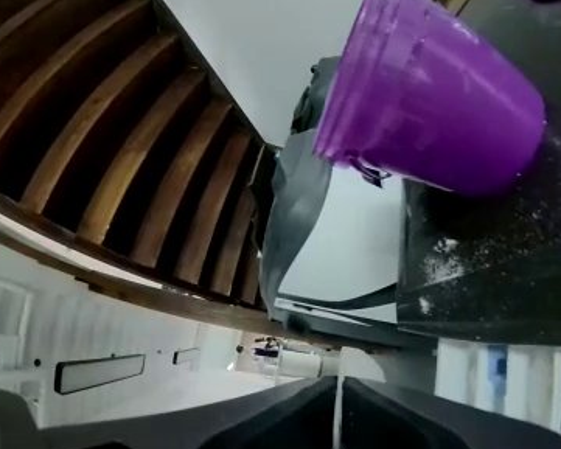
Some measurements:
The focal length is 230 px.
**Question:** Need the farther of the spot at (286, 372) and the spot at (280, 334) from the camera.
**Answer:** spot at (286, 372)

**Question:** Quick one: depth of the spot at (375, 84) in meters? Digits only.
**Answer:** 0.12

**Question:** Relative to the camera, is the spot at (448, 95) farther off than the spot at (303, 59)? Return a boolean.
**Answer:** false

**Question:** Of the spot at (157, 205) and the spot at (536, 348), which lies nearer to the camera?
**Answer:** spot at (536, 348)

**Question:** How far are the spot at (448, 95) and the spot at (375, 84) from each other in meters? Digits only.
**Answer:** 0.05

